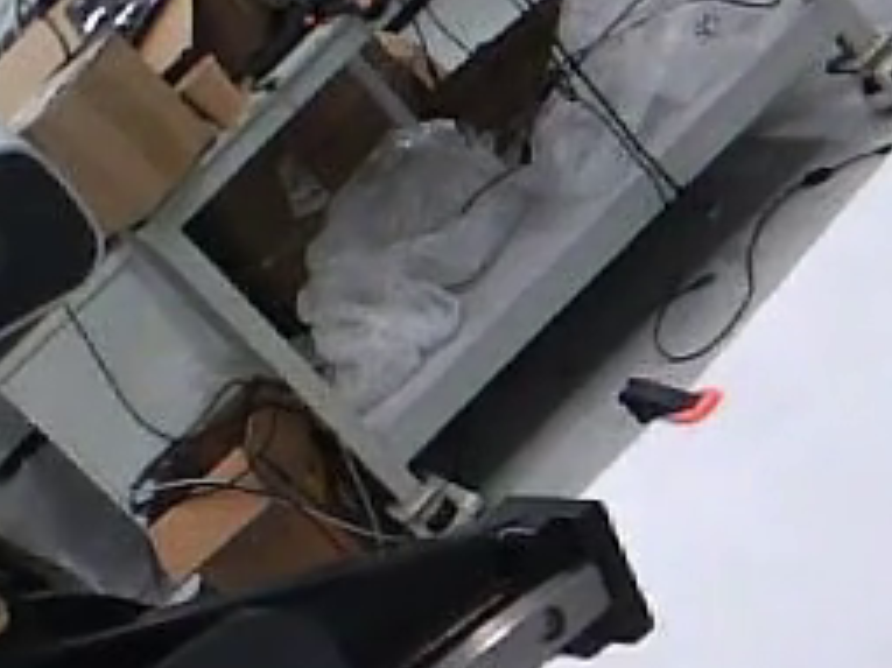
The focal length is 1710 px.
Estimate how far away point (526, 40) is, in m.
2.28
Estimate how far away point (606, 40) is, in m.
2.21
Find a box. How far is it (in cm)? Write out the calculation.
Pixel: (110, 124)
Endpoints: (56, 76), (170, 189)
Apparent span = √((170 - 56)² + (189 - 76)²) = 161 px
Real span ≈ 19.3 cm
Depth = focal length × real span / apparent span = 1710 × 19.3 / 161 = 205.0 cm
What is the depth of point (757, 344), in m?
0.73
